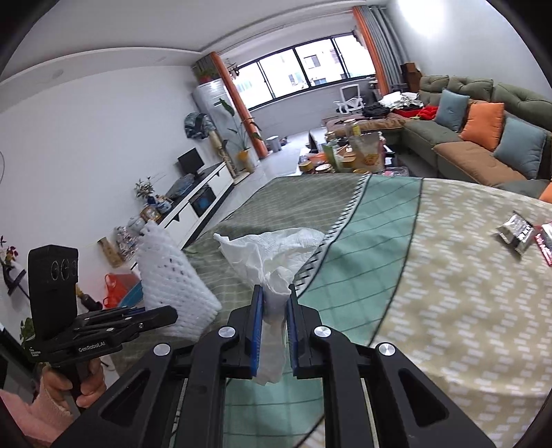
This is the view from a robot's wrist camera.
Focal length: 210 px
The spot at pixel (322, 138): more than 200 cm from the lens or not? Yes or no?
Yes
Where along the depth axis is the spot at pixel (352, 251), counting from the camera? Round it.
From where the picture was taken, the spot at pixel (352, 251) is about 20 cm away.
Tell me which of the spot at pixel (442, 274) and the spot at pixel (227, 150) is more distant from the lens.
Out of the spot at pixel (442, 274) and the spot at pixel (227, 150), the one further from the camera is the spot at pixel (227, 150).
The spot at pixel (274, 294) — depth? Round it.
In camera coordinates, the spot at pixel (274, 294) has a depth of 11 cm.
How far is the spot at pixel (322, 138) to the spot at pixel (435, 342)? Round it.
The spot at pixel (435, 342) lies at a distance from the spot at pixel (322, 138) of about 357 cm.
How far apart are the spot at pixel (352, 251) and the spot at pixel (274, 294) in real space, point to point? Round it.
As the crow flies, the spot at pixel (352, 251) to the spot at pixel (274, 294) is 12 cm.
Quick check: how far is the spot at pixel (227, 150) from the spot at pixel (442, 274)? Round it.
The distance of the spot at pixel (227, 150) from the spot at pixel (442, 274) is about 328 cm.
